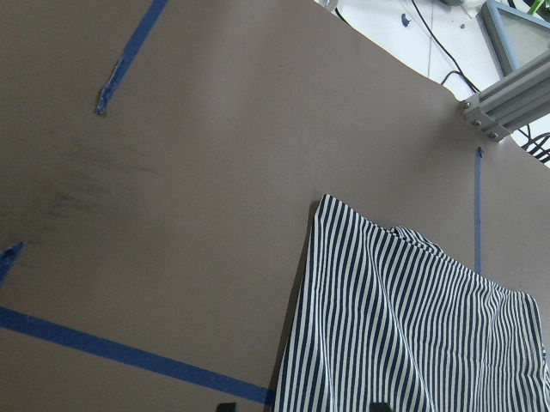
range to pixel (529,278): 47 centimeters
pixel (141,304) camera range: 26 centimeters
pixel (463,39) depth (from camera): 81 centimeters
